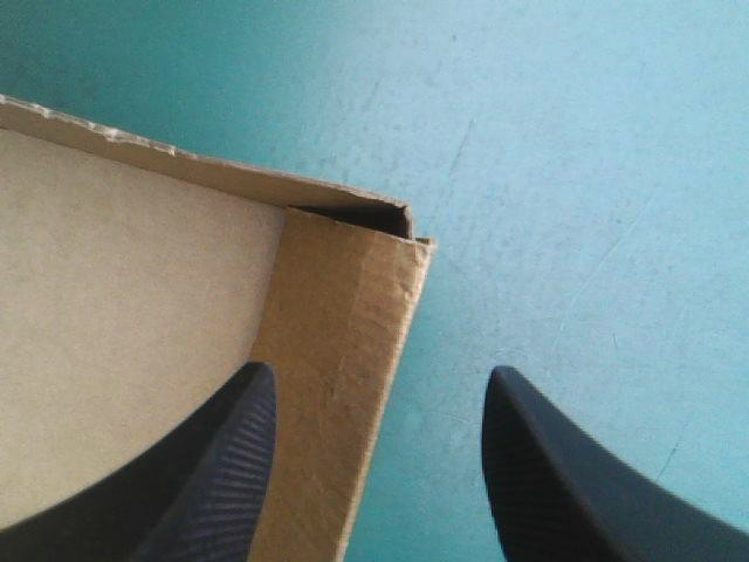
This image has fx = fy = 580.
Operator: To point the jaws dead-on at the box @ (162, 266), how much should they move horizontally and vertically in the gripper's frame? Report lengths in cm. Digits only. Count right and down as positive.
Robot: [-9.3, 2.1]
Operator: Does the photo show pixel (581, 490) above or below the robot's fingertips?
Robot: below
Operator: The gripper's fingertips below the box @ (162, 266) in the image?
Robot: yes
